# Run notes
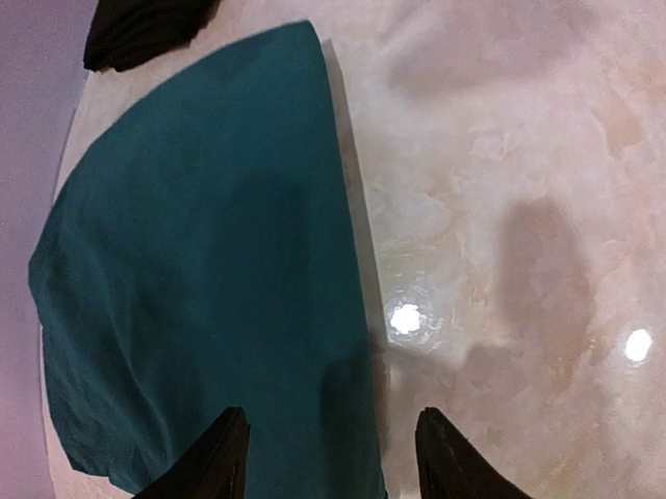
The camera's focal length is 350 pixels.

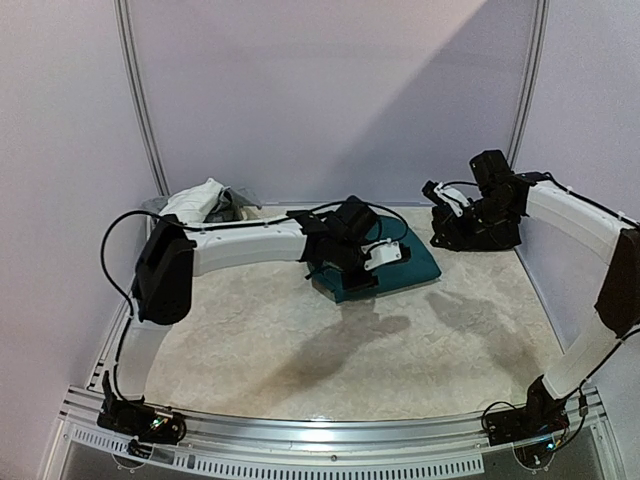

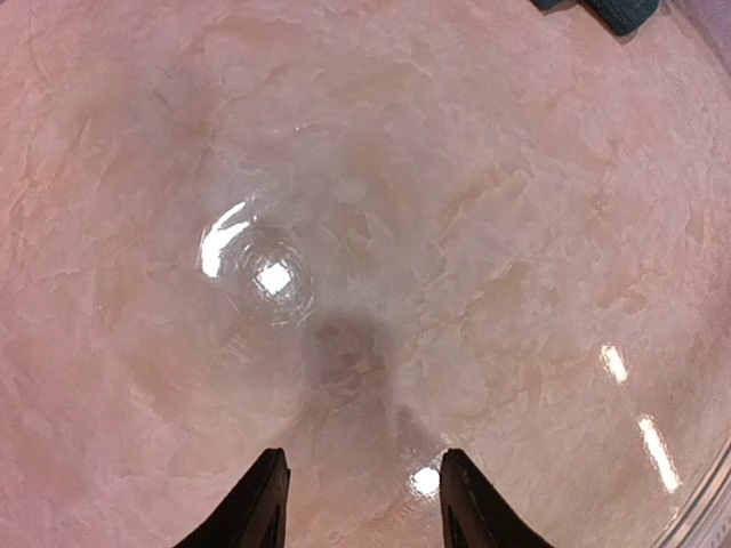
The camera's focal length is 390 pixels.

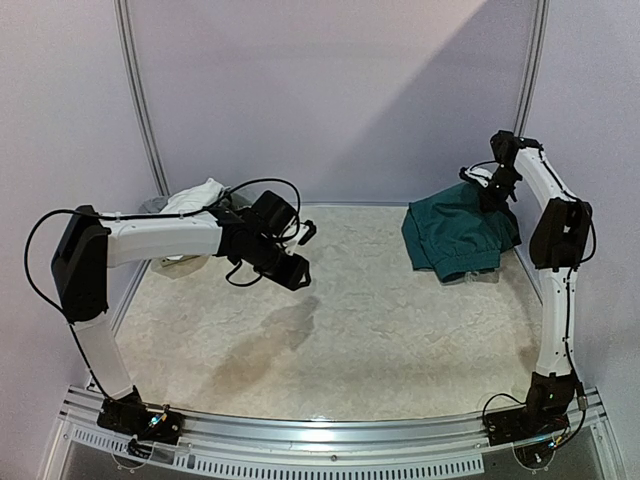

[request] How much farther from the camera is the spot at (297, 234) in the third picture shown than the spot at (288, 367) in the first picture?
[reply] 4 cm
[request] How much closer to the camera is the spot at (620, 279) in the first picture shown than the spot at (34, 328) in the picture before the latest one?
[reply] 3 cm
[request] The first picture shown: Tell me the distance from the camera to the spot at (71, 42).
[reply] 34 cm
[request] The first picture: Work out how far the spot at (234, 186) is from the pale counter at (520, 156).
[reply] 15 cm
